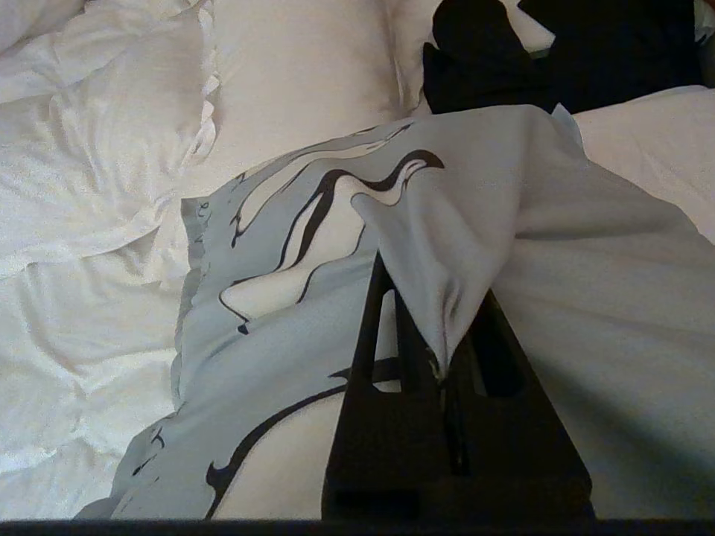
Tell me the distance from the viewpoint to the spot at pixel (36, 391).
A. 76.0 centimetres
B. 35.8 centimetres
A.
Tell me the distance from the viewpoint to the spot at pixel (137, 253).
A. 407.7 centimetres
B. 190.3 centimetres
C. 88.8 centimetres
C.
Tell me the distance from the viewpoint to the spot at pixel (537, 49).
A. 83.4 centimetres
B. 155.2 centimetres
A.
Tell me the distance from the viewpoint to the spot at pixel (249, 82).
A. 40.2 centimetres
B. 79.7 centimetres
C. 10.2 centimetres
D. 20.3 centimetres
B.
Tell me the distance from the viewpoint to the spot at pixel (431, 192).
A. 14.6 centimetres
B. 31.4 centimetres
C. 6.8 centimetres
A.
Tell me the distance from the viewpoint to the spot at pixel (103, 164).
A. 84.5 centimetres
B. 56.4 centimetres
A.
